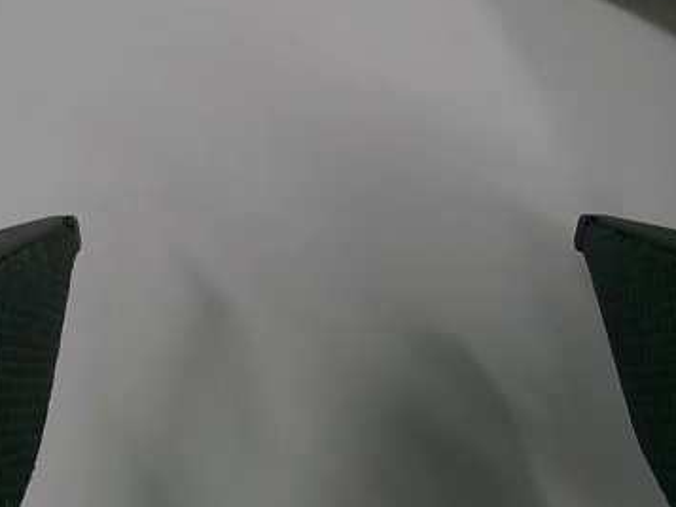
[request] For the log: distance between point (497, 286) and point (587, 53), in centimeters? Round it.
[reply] Approximately 6 centimeters
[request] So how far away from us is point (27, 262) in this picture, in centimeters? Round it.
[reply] Approximately 8 centimeters
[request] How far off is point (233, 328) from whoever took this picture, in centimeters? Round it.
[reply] Approximately 14 centimeters
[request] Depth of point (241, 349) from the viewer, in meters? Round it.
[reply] Approximately 0.14 meters
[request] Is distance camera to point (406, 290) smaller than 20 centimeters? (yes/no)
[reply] Yes
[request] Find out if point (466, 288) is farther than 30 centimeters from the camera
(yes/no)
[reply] No
